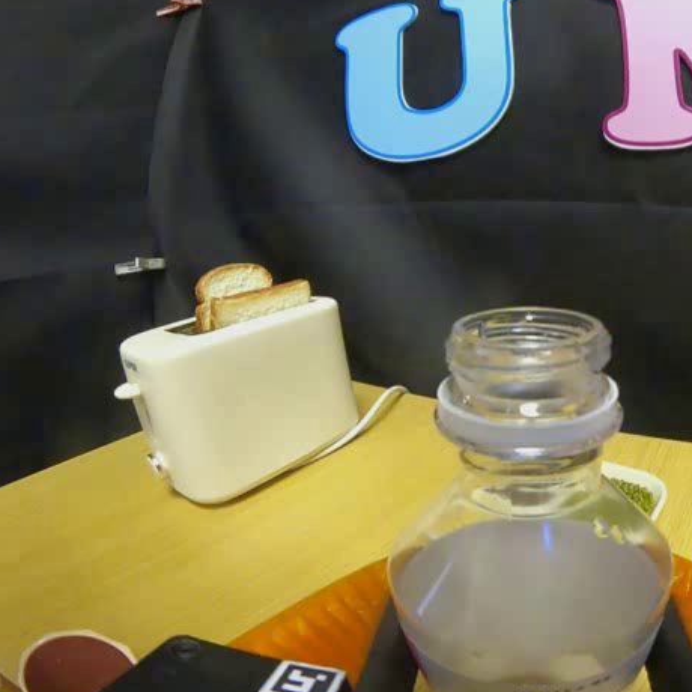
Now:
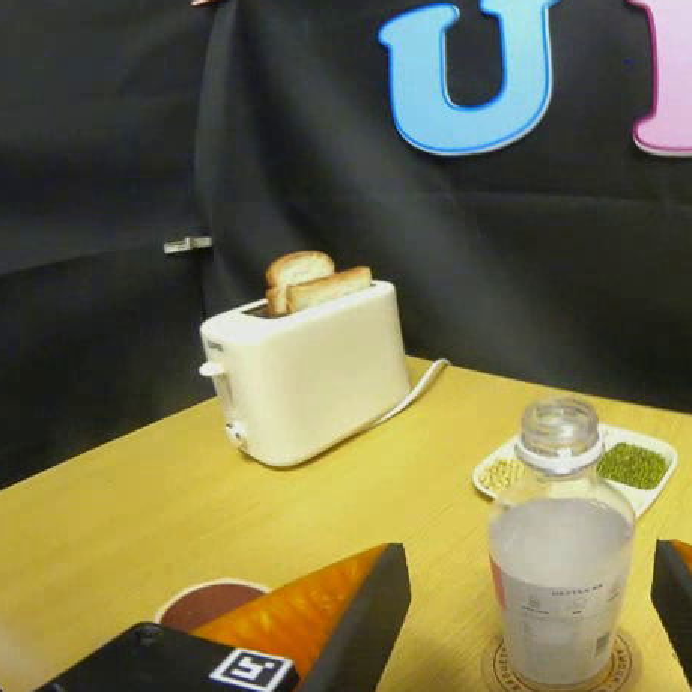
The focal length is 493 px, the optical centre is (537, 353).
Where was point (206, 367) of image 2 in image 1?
[123, 389]
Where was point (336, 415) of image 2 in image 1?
[270, 446]
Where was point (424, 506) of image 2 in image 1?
[374, 547]
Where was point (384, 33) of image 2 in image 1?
[342, 37]
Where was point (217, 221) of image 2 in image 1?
[170, 241]
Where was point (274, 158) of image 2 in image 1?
[229, 173]
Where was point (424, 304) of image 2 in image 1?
[380, 325]
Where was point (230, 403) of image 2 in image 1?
[151, 431]
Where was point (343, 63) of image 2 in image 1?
[301, 70]
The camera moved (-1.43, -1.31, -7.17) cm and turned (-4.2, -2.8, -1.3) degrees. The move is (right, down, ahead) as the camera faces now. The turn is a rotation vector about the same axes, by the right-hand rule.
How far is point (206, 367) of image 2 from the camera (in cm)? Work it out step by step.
Match in image 1: (123, 389)
Lens distortion: too large to triangulate
Depth ≈ 41.0 cm
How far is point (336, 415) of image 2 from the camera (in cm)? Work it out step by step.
Match in image 1: (270, 446)
Lens distortion: too large to triangulate
Depth ≈ 49.0 cm
